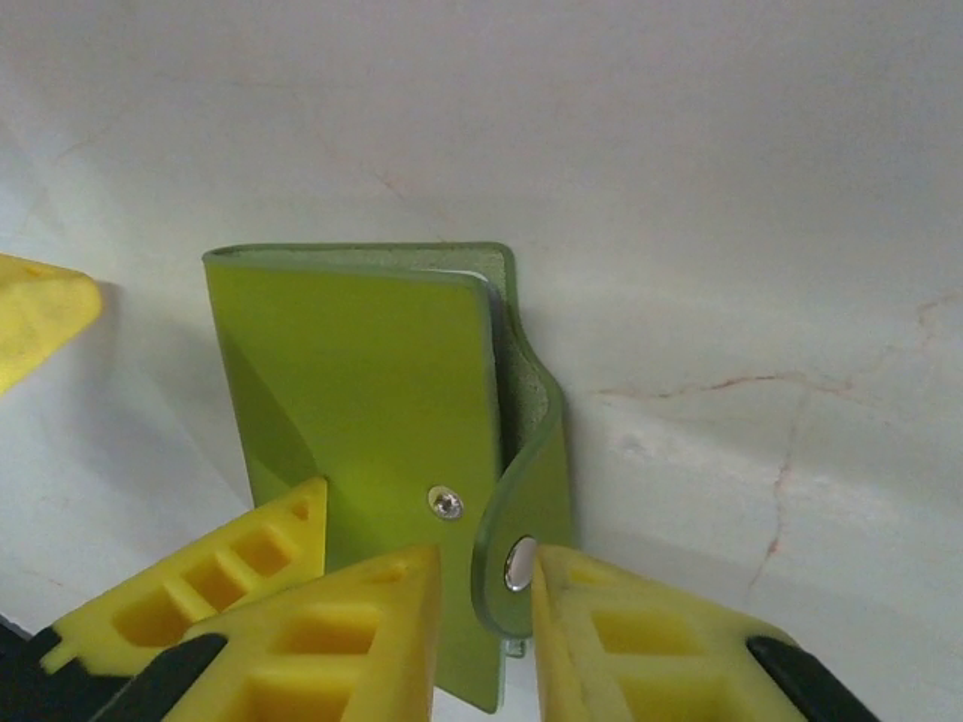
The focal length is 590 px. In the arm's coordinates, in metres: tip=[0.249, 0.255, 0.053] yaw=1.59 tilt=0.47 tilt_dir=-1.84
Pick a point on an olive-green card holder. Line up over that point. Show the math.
Olive-green card holder: pixel (363, 408)
Spot straight below the gripper: (515, 533)
Error right in the image ≈ -0.041 m
Error up in the image ≈ 0.011 m
Image right, in the arm's axes = (cos(yaw), sin(yaw)) = (cos(1.59), sin(1.59)) = (-0.019, 1.000)
Image up, in the arm's axes = (-sin(yaw), cos(yaw)) = (-1.000, -0.019)
Move = error right × image right + error up × image up = -0.041 × (-0.019, 1.000) + 0.011 × (-1.000, -0.019) = (-0.010, -0.041) m
Goal = tip + move = (0.249, 0.255) + (-0.010, -0.041) = (0.239, 0.214) m
Length of the move = √((-0.010)² + (-0.041)²) = 0.042 m
Lined up before moving (within 0.02 m)? 0.042 ≥ 0.02, so no
